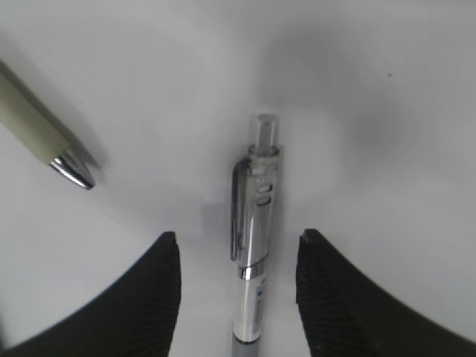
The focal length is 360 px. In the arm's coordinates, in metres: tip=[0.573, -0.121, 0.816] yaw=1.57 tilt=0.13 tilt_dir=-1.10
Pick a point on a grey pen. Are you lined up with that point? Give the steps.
Grey pen: at (253, 222)
Where the gripper would land: (240, 213)
Error right in the image ≈ 0.005 m
Error up in the image ≈ -0.003 m
Image right, in the arm's axes = (cos(yaw), sin(yaw)) = (cos(1.57), sin(1.57)) = (0.001, 1.000)
Image up, in the arm's axes = (-sin(yaw), cos(yaw)) = (-1.000, 0.001)
Move = error right × image right + error up × image up = 0.005 × (0.001, 1.000) + (-0.003) × (-1.000, 0.001) = (0.003, 0.005) m
New position = tip + move = (0.573, -0.121) + (0.003, 0.005) = (0.576, -0.116) m
Length of the move = √(0.003² + 0.005²) = 0.006 m
Lined up (within 0.02 m)? 0.006 < 0.02, so yes
